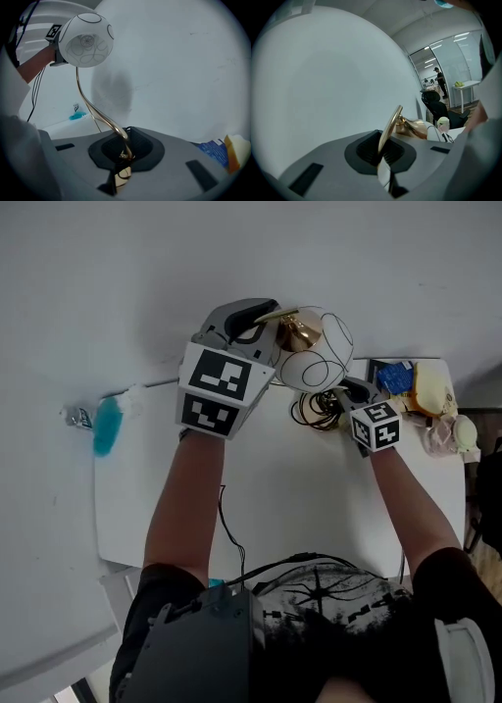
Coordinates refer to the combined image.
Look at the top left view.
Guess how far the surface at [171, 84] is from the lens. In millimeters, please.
About 131 millimeters from the camera.
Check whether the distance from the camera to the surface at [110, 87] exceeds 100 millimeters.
yes
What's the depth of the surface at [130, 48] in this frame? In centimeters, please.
17.4 centimeters from the camera.
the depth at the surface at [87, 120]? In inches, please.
17.8 inches, roughly.
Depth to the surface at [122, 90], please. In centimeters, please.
It's about 23.4 centimeters away.
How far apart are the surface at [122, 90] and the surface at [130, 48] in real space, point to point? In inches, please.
Best guess: 6.5 inches.
